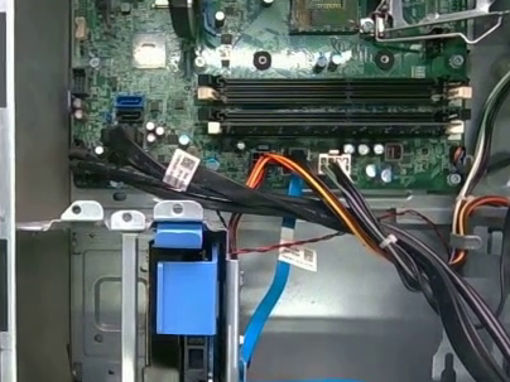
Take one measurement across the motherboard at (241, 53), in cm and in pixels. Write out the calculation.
Physical span ≈ 24.7 cm
Edges: (72, 52), (467, 56)
Apparent span = sqrt((467 - 72)^2 + (56 - 52)^2) = 395 px
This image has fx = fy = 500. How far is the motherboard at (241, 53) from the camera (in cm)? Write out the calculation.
Distance from the camera = focal length * physical span / apparent span = 500 * 24.7 / 395 = 31.3 cm
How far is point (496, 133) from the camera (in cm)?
31.4
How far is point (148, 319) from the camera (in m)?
0.185
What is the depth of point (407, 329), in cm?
33.2
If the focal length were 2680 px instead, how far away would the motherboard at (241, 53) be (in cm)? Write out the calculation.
Distance from the camera = focal length * physical span / apparent span = 2680 * 24.7 / 395 = 167.6 cm
